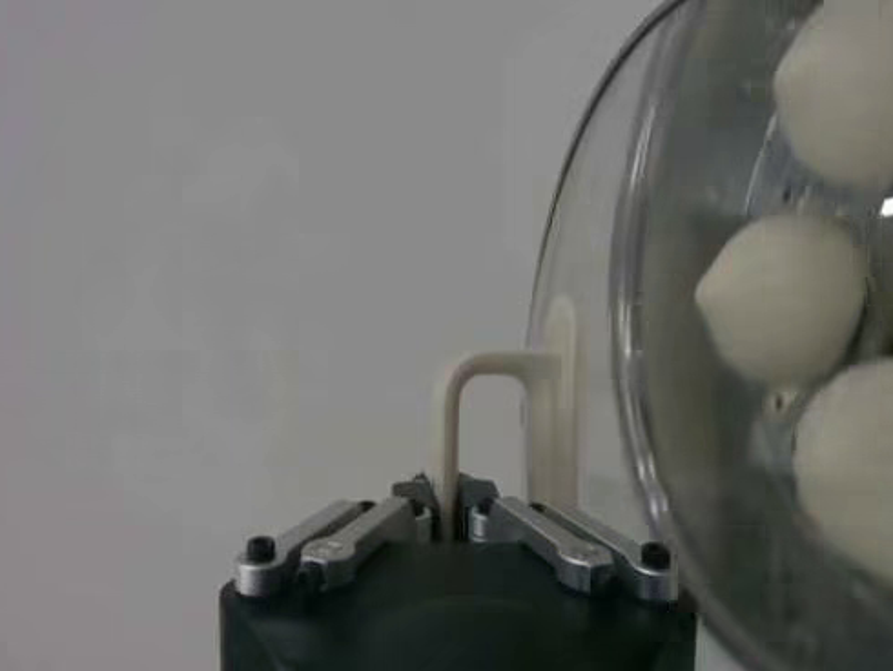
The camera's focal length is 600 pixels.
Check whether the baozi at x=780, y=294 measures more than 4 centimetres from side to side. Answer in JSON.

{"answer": true}

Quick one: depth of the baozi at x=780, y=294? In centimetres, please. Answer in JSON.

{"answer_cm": 24.3}

